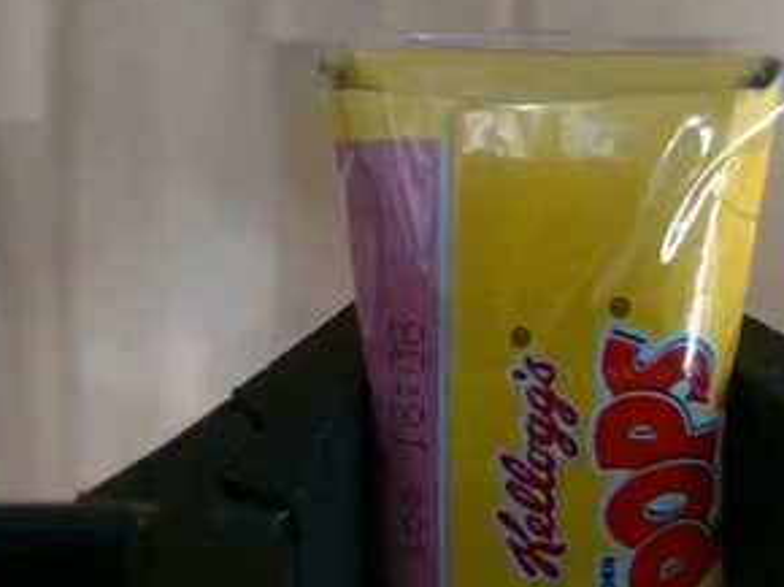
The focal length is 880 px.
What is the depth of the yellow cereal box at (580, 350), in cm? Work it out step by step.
Real span ≈ 3.2 cm
Edges: (366, 350), (733, 350)
Span in pixels = 733 − 366 = 367 px
Distance from the camera = focal length × real span / span in pixels = 880 × 3.2 / 367 = 7.7 cm
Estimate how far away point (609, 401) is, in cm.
7.3
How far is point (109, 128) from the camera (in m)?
0.345
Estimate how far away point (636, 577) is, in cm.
7.5
